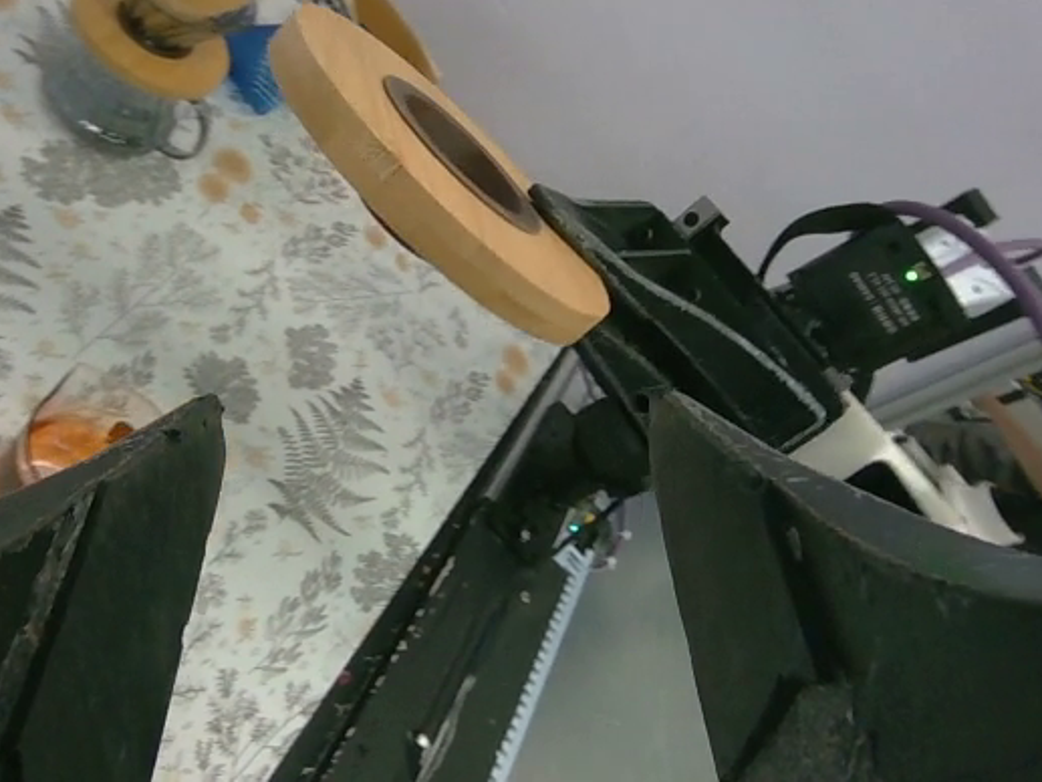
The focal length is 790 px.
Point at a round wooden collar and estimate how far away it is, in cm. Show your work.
Location: (428, 172)
Endpoints: (282, 26), (585, 329)
Size in pixels = √((585 − 282)² + (329 − 26)²) = 429 px
Actual size ≈ 11.0 cm
Depth = focal length × actual size ÷ size in pixels = 790 × 11.0 ÷ 429 = 20.3 cm
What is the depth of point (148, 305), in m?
0.60
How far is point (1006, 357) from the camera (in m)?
0.82
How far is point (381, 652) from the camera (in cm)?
57.8
